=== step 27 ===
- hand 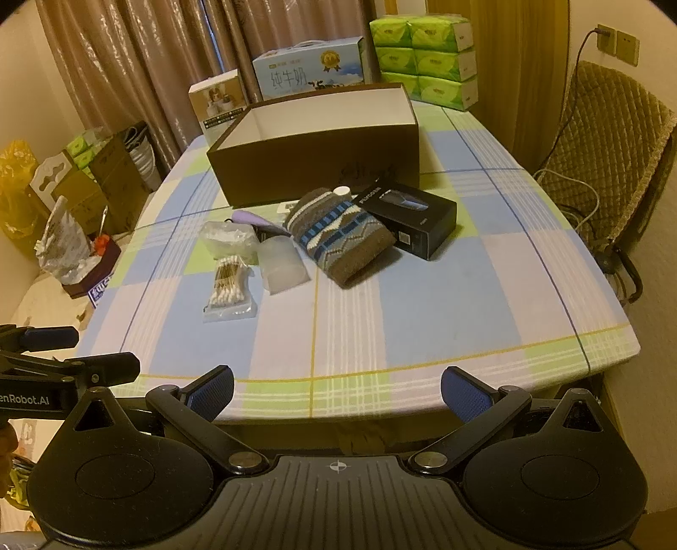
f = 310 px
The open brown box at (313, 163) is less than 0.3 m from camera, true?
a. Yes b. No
b. No
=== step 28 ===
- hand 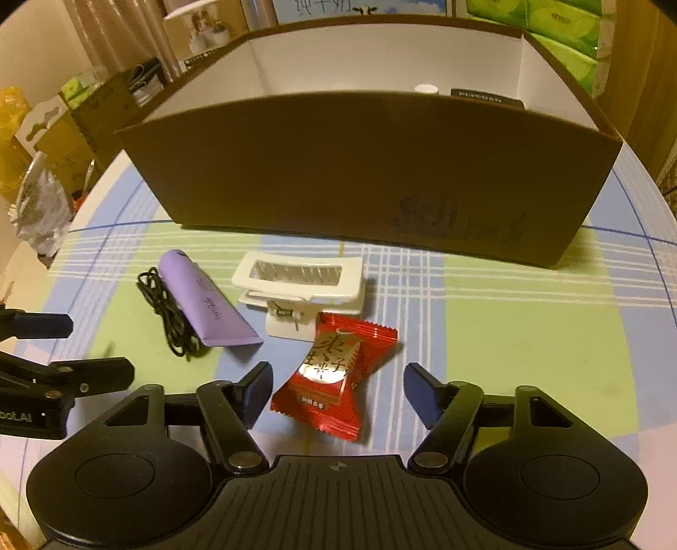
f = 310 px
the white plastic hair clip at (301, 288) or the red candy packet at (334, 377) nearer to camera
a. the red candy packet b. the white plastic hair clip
a. the red candy packet
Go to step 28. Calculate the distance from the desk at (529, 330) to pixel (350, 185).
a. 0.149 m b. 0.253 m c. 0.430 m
a. 0.149 m
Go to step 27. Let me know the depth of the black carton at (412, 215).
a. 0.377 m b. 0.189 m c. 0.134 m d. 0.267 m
a. 0.377 m
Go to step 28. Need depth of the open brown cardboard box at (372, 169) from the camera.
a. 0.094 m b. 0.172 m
b. 0.172 m
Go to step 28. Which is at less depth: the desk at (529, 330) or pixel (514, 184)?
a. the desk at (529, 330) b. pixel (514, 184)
b. pixel (514, 184)
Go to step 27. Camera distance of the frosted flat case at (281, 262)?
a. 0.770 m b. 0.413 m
b. 0.413 m
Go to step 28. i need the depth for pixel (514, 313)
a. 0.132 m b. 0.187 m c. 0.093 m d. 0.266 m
b. 0.187 m
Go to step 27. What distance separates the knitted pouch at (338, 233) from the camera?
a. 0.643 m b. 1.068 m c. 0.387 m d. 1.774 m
c. 0.387 m
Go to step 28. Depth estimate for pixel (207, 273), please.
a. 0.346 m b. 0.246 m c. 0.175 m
b. 0.246 m
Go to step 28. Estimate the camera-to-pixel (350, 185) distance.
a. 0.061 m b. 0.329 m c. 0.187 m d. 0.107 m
c. 0.187 m
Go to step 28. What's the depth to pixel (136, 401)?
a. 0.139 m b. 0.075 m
b. 0.075 m
